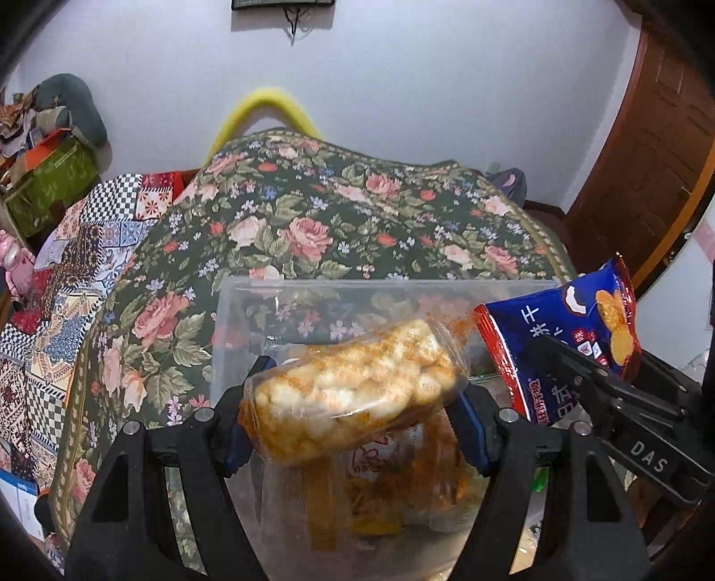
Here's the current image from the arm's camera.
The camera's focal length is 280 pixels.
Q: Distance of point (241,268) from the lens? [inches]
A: About 9.3 inches.
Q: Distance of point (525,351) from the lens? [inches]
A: About 5.1 inches.
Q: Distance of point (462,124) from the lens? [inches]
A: About 45.4 inches.
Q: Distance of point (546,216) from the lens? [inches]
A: About 66.9 inches.
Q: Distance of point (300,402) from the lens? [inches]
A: About 2.9 inches.
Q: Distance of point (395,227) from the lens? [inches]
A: About 13.2 inches.
